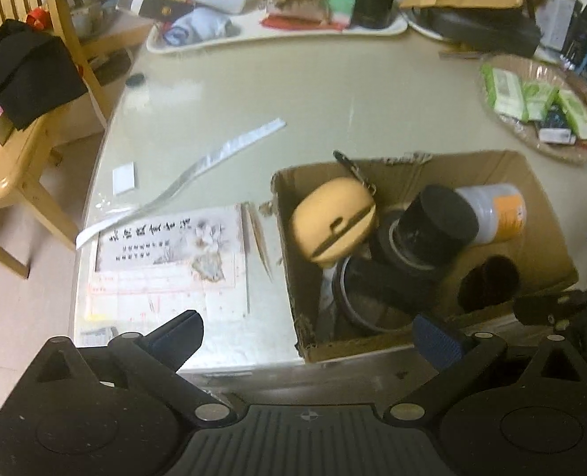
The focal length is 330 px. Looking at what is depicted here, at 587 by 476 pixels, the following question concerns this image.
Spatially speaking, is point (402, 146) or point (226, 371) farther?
point (402, 146)

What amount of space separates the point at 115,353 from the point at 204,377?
0.638 ft

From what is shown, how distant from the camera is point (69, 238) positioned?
0.560 meters

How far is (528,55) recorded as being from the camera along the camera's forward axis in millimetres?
393

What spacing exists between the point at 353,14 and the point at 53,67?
56.9 cm

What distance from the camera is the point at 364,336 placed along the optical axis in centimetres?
23.6

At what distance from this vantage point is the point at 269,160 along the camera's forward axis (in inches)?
13.24

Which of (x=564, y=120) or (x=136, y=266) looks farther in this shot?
(x=564, y=120)

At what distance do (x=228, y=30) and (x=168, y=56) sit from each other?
10.2 cm

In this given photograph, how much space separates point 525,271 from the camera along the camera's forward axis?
0.249 metres

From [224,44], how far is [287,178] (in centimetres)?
32.8

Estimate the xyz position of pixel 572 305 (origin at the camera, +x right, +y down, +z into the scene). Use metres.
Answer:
(0.127, 0.031, 0.109)

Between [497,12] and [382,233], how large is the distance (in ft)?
1.472

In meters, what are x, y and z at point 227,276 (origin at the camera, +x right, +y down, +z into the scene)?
(-0.058, 0.033, 0.282)

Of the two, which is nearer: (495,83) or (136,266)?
(136,266)

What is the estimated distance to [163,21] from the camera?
44.3 centimetres

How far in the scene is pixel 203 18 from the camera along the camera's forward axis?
0.402 meters

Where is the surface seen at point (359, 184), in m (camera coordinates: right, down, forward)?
(0.048, -0.039, 0.235)

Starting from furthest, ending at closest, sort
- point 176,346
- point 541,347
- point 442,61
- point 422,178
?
point 442,61, point 422,178, point 176,346, point 541,347

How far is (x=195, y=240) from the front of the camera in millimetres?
297

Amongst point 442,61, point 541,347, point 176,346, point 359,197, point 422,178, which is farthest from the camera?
point 442,61

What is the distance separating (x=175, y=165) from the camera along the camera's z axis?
337 mm

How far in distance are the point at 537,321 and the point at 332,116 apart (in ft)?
1.001
